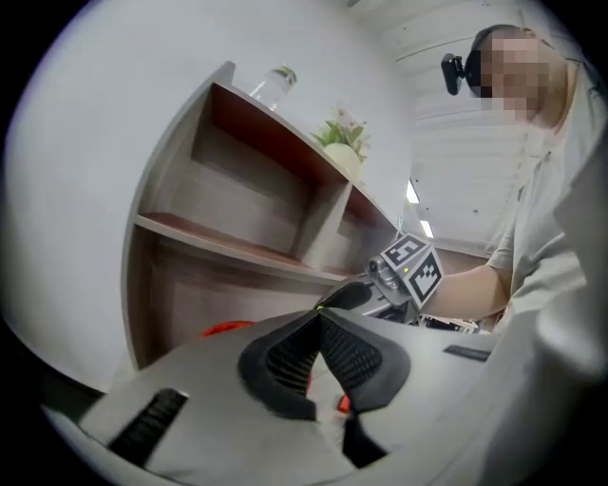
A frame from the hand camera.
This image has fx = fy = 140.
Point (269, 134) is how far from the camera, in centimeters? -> approx. 22.0 cm
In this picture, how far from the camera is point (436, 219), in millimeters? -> approx. 2927 mm
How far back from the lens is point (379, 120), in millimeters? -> approx. 526 mm
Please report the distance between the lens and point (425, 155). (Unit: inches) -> approx. 60.0 in
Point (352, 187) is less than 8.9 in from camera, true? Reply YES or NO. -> NO
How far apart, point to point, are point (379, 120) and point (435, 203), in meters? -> approx. 2.998 m
